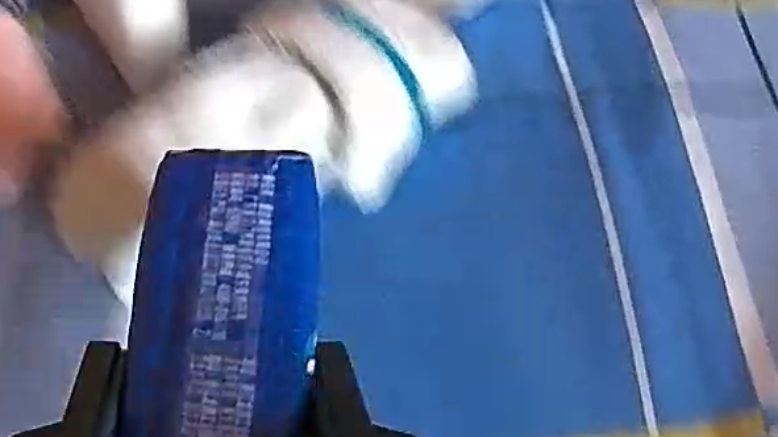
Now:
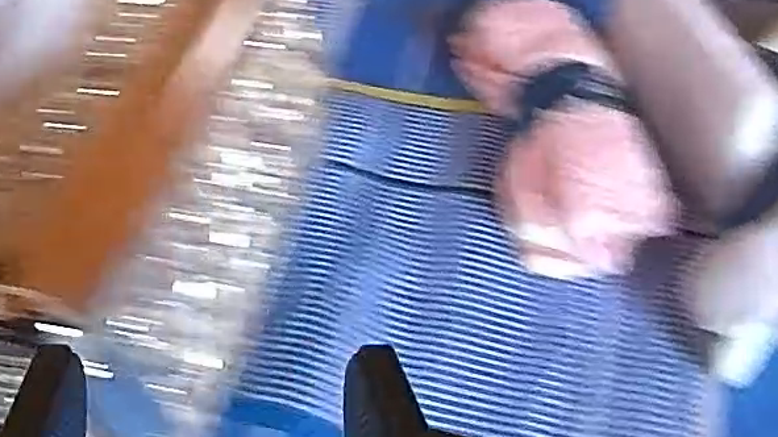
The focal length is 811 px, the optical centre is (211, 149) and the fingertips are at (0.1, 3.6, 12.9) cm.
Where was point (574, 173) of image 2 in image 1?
out of view
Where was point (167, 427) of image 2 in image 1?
out of view
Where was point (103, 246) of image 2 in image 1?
out of view
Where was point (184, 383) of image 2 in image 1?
out of view
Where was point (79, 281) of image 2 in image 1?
out of view
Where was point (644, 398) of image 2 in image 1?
[32, 339]
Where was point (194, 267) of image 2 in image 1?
out of view
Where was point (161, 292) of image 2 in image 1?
out of view
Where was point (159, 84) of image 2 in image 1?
out of view
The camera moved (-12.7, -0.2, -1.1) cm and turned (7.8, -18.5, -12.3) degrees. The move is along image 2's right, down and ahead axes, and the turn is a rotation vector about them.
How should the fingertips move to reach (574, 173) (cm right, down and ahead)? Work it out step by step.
In image 1: out of view, so can't triangulate
Depth by eye: about 25.0 cm
Right of the camera: about 12.0 cm
Down from the camera: about 0.8 cm
Offset = (right, down, depth) - fingertips = (12.0, 0.8, 25.0) - (0.1, 3.6, 12.9) = (11.9, -2.8, 12.1) cm
Would the fingertips close on that exact spot? no
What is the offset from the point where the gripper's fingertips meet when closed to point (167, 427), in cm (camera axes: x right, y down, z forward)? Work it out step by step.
In image 1: out of view, so can't triangulate
Depth by eye: about 20.0 cm
Right of the camera: about -1.1 cm
Down from the camera: about 7.1 cm
Offset = (right, down, depth) - fingertips = (-1.1, 7.1, 20.0) - (0.1, 3.6, 12.9) = (-1.2, 3.5, 7.1) cm
Would the fingertips close on that exact spot? no
